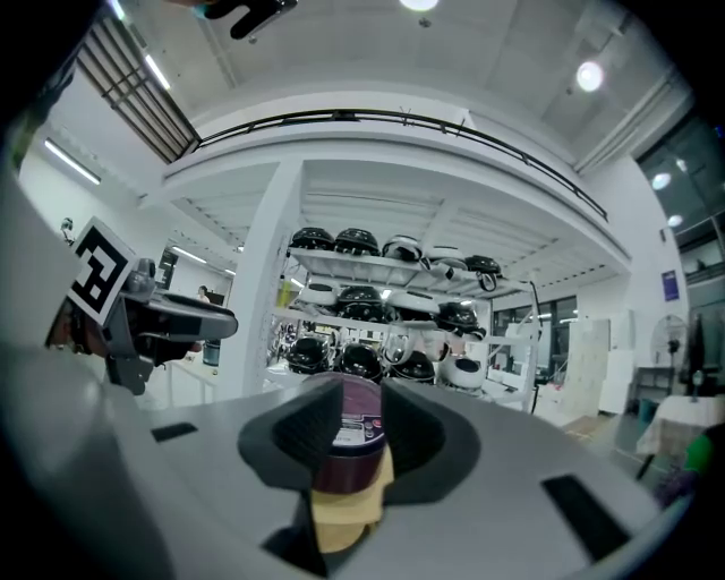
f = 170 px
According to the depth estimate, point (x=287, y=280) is 111 centimeters from the camera.
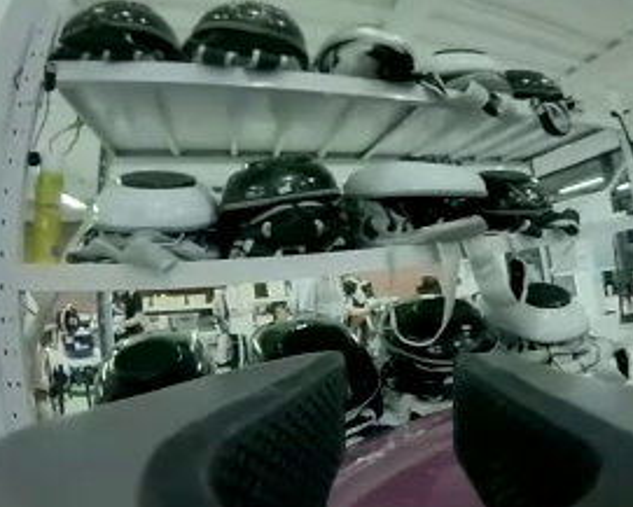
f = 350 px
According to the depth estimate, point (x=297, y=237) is 74 centimeters from the camera.
